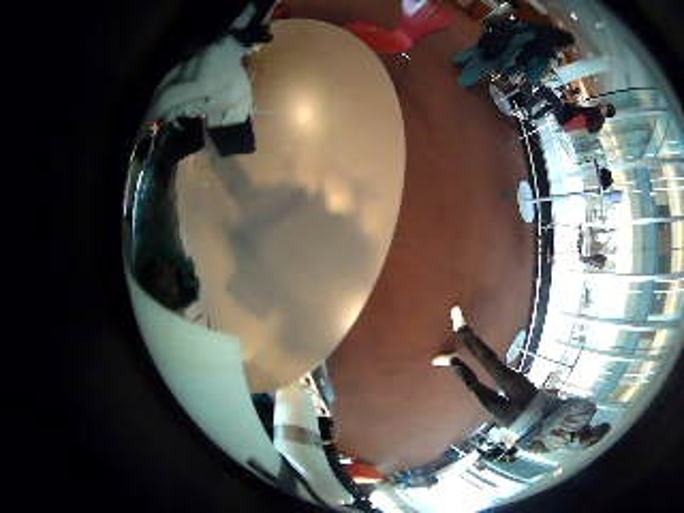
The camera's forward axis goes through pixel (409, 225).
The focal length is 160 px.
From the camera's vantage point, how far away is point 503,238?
1.630 m

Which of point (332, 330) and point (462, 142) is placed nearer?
point (332, 330)

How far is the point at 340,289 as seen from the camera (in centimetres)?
20.7

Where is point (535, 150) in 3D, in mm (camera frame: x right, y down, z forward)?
(1955, -1182, 1960)

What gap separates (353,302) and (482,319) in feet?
5.585

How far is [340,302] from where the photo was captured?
0.205m

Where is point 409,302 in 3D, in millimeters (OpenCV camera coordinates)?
(-12, 550, 1083)

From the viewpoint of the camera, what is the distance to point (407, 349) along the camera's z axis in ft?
3.436

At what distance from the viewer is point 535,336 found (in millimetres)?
1817

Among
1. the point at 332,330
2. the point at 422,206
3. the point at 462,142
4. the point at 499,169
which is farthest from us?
the point at 499,169

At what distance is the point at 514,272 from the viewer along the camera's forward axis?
1723mm

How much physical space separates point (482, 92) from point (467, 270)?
93.48 inches

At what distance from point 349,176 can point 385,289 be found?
0.939m

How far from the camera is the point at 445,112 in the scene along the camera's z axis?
4.413 feet

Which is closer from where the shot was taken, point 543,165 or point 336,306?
point 336,306

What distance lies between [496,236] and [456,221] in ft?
1.998

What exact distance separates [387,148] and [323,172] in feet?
0.354

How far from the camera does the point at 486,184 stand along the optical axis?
1.535 m

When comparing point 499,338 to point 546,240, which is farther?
point 546,240

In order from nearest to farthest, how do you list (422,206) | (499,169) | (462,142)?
(422,206) < (462,142) < (499,169)

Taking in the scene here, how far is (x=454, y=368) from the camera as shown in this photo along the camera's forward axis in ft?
3.559

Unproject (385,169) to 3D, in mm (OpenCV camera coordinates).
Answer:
(-40, -88, 242)

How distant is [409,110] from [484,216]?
1190 millimetres
